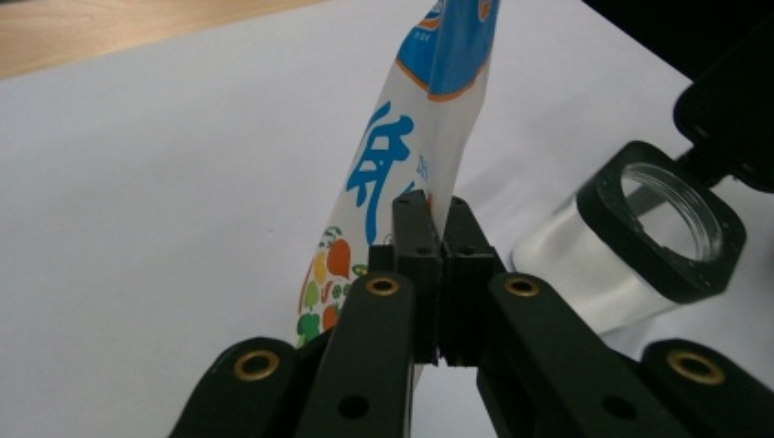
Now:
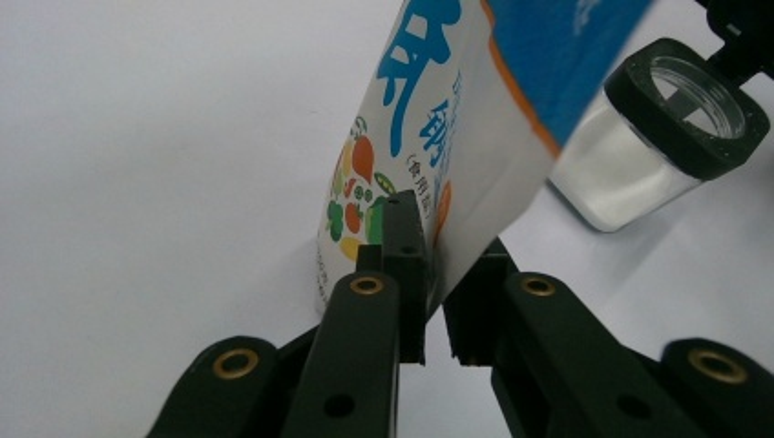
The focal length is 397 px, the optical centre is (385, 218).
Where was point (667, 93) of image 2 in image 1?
[640, 193]
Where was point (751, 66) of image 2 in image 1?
[722, 168]
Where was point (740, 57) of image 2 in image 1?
[711, 159]
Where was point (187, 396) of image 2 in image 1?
on the gripper
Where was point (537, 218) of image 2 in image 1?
hidden
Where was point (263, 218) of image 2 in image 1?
hidden
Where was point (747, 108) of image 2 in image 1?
[721, 217]
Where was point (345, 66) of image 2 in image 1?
[307, 166]
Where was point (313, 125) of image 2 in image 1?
[270, 241]
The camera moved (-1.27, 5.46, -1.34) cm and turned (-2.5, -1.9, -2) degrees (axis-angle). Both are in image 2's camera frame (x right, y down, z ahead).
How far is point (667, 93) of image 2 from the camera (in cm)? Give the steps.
Match in image 1: (640, 193)
Lens distortion: small
With the camera's turn undone = (640, 193) rotated by (2.5, 1.9, 2) degrees = (661, 184)
Shift in y = 184 − 93 = 91 px
Pixels from centre = 184 − 218 = -34 px
Depth = (focal length × move down − pixels from centre × move ahead) / shift = (397 × 5.46 − (-34) × (-1.34)) / 91 = (2167.62 − 45.56) / 91 = 2122.06 / 91 = 23.3 cm
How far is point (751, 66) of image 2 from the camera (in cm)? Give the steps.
Match in image 1: (722, 168)
Lens distortion: small
With the camera's turn undone = (722, 168) rotated by (2.5, 1.9, 2) degrees = (749, 161)
Shift in y = 161 − 66 = 95 px
Pixels from centre = 161 − 218 = -57 px
Depth = (focal length × move down − pixels from centre × move ahead) / shift = (397 × 5.46 − (-57) × (-1.34)) / 95 = (2167.62 − 76.38) / 95 = 2091.24 / 95 = 22.0 cm
